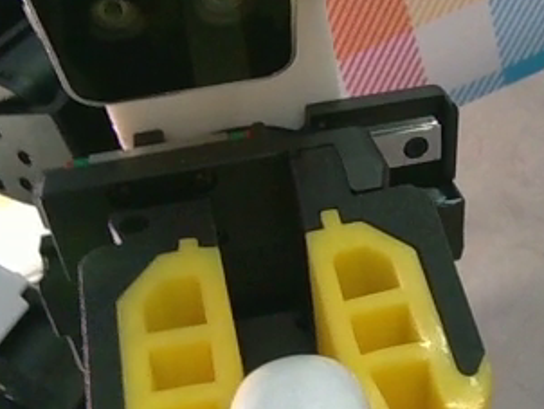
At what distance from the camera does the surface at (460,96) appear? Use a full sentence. The z-distance from the camera to the surface at (460,96) is 0.791 m.
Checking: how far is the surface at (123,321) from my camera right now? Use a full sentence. The z-distance from the camera to the surface at (123,321) is 0.124 m.
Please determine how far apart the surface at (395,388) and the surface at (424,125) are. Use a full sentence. In the real scene, the surface at (395,388) and the surface at (424,125) are separated by 0.068 m, point to point.
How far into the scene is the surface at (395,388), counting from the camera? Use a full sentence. The estimated depth of the surface at (395,388) from the camera is 0.118 m.
